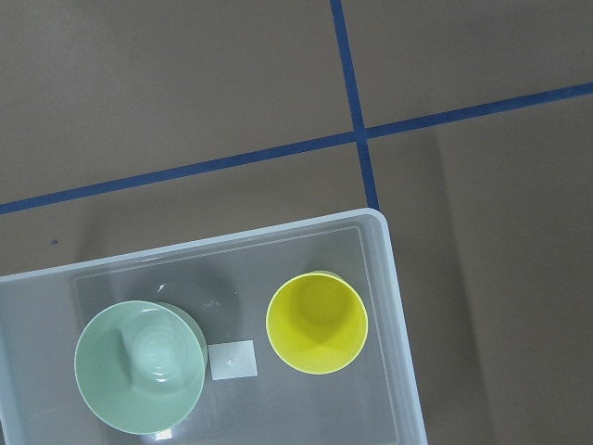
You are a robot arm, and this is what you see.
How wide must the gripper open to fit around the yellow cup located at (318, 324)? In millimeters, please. 78
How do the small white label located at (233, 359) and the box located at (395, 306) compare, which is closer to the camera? box
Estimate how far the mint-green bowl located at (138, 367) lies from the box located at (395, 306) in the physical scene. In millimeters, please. 267
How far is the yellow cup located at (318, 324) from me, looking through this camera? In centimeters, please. 40.1
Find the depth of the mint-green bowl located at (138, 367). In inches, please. 16.8
